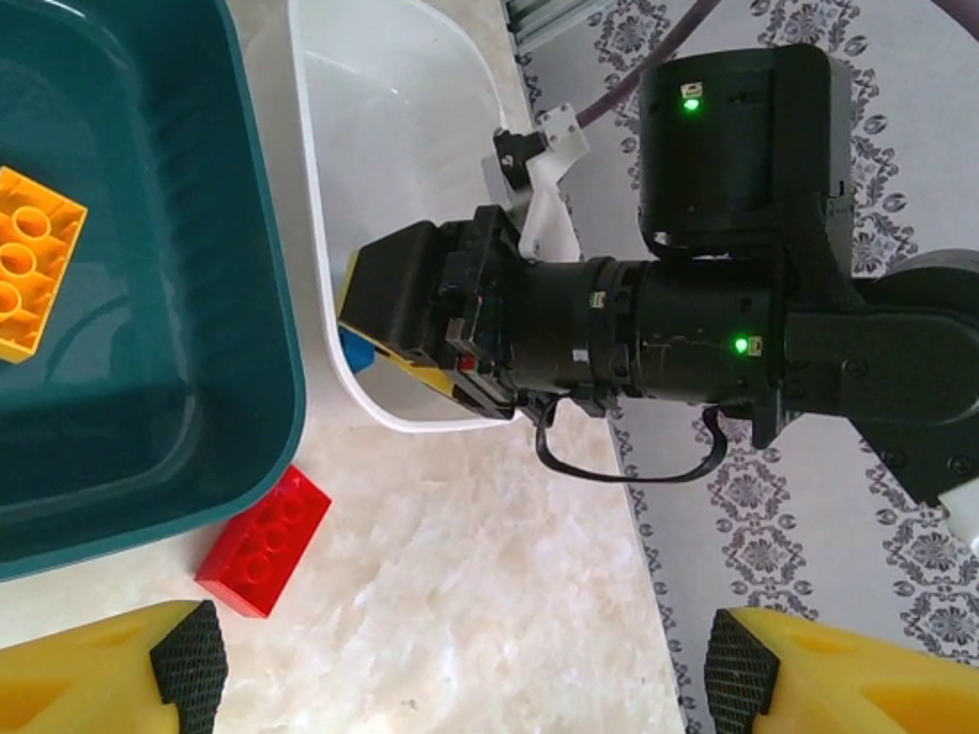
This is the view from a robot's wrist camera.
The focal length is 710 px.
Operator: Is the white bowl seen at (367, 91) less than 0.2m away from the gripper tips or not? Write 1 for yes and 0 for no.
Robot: 0
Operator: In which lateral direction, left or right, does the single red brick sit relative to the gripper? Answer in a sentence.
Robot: For the single red brick, it's left.
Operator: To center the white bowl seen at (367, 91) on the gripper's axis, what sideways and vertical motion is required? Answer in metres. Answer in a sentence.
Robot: It's 0.062m to the left and 0.043m up in the gripper's frame.
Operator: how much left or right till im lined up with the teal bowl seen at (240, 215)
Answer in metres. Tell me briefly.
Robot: 0.096m to the left, roughly.
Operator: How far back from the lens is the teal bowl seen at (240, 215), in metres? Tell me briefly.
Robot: Roughly 0.298m.
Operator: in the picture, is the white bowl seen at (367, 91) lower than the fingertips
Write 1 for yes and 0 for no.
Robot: 0.
